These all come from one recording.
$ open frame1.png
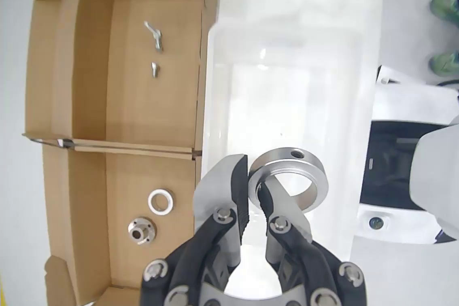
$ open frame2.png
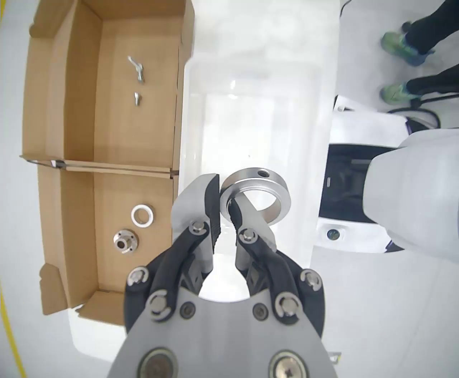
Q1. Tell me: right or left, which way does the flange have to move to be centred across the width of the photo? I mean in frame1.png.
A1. right

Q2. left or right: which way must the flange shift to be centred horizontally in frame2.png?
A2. right

